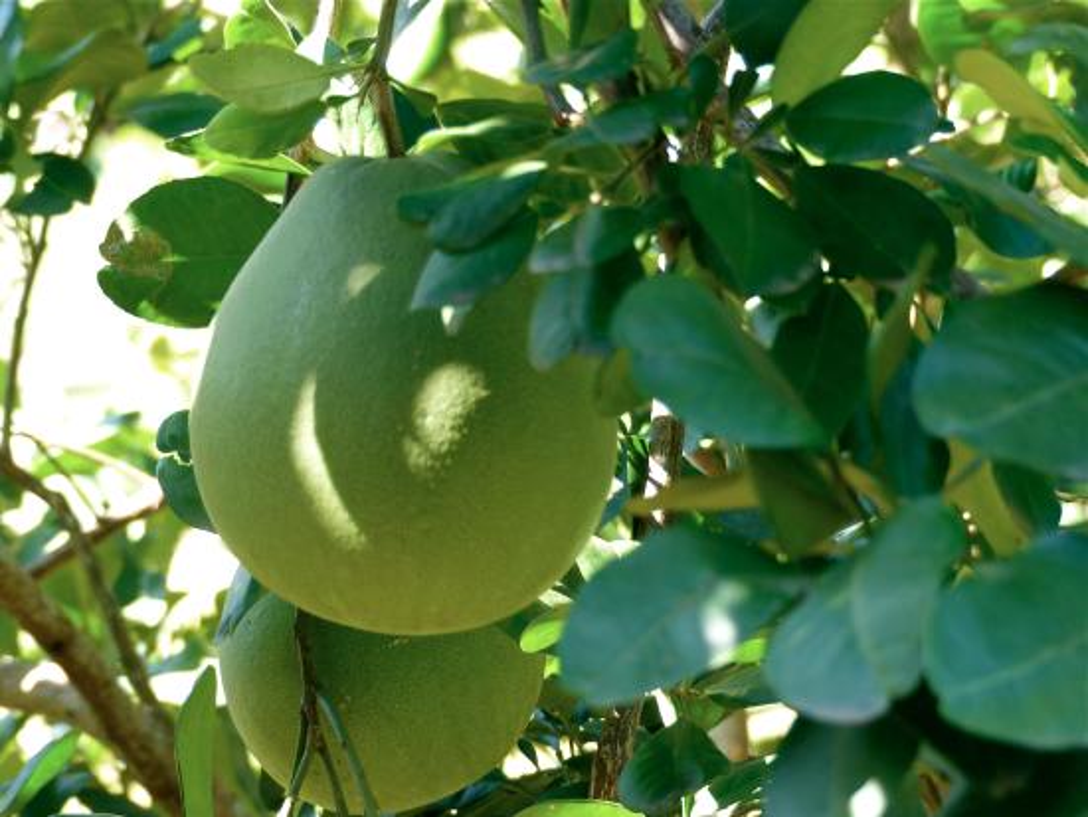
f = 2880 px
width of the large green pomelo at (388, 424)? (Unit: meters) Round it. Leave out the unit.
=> 0.16
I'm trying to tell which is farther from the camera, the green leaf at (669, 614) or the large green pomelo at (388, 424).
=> large green pomelo
